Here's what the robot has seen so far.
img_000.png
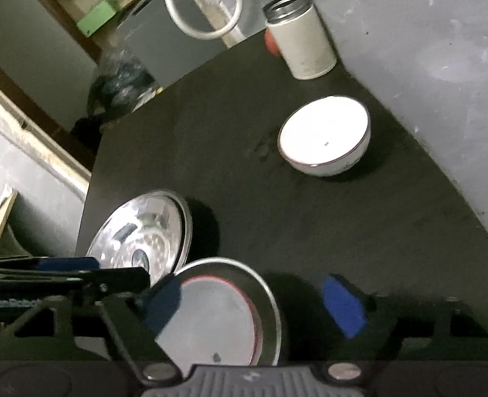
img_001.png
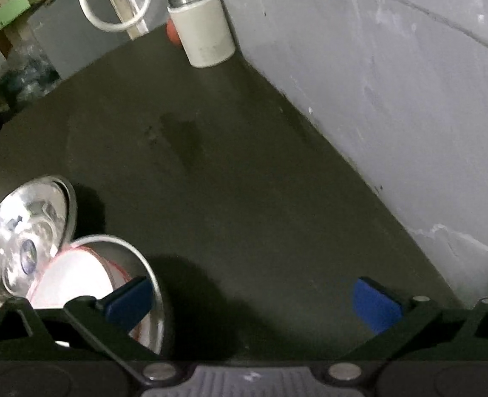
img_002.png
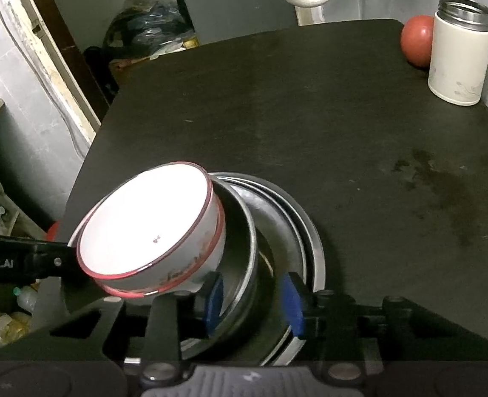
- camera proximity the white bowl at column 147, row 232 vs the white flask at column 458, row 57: the white bowl
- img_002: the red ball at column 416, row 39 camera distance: 0.291 meters
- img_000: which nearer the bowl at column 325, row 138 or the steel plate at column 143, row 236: the bowl
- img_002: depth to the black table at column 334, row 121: 0.292 meters
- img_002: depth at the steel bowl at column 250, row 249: 0.141 meters
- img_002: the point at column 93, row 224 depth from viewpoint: 0.161 meters
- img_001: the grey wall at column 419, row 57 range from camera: 0.112 meters
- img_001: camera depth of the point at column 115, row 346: 0.064 meters
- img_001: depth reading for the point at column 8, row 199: 0.289 meters
